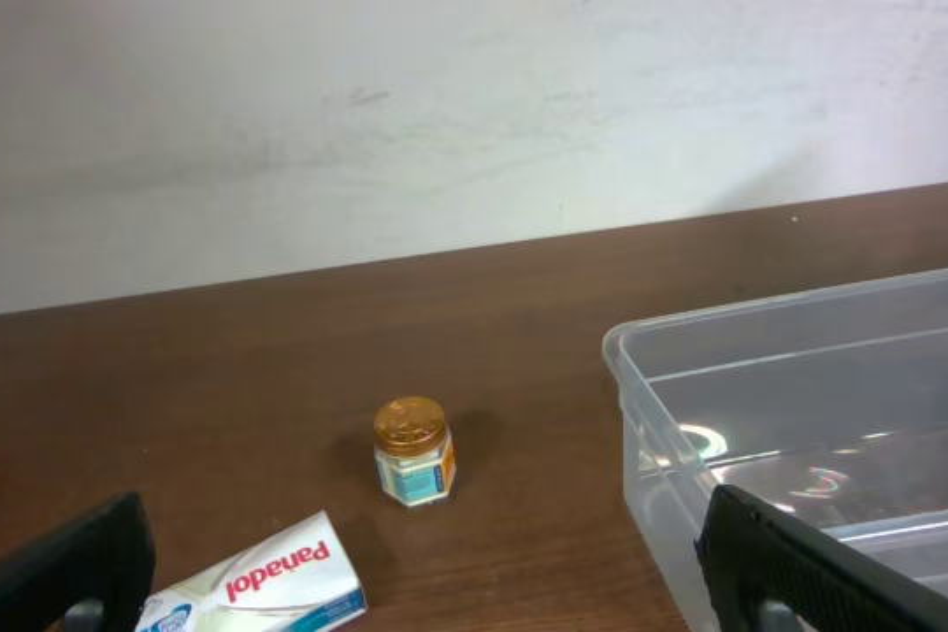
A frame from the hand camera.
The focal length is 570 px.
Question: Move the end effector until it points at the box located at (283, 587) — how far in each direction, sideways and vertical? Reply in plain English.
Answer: 2.6 in to the left and 6.0 in down, then it's aligned.

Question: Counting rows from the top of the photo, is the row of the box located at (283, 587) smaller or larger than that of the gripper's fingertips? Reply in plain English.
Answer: The row number is larger for the box located at (283, 587).

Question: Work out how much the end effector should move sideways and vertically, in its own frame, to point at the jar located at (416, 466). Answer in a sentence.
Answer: The in-plane displacement from the gripper axis to the jar located at (416, 466) amounts to 0.3 in to the left and 5.3 in down.

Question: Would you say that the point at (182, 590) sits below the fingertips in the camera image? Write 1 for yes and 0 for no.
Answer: 1.

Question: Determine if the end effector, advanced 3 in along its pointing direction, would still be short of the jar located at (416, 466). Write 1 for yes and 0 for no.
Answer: 1

